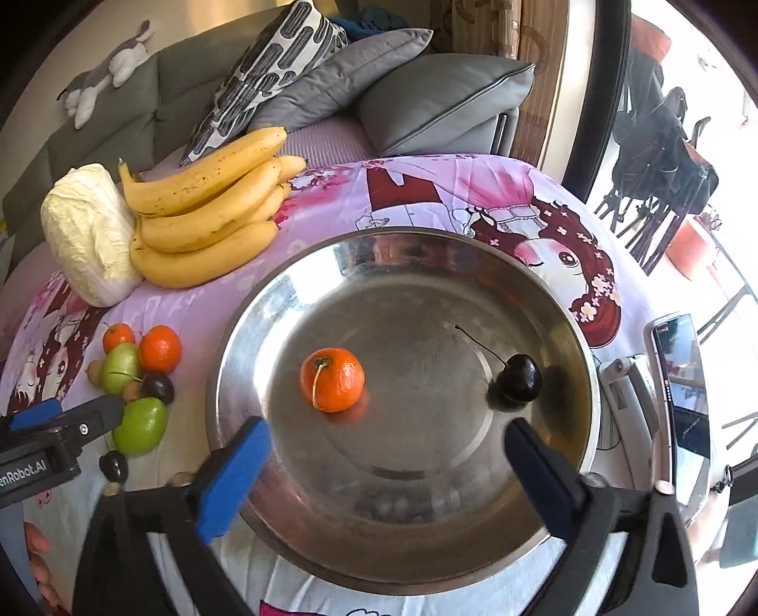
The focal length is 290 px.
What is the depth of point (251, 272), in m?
0.243
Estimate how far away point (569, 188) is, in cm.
66.8
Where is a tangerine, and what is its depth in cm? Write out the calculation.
Pixel: (332, 377)
Endpoints: (299, 380), (364, 380)
Size in the image = 364 − 299 = 65 px
Physical size ≈ 3.8 cm
Distance = focal length × physical size ÷ size in the image = 290 × 3.8 ÷ 65 = 17.0 cm
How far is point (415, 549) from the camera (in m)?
0.122
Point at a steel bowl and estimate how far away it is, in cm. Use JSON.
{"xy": [398, 493], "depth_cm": 14.7}
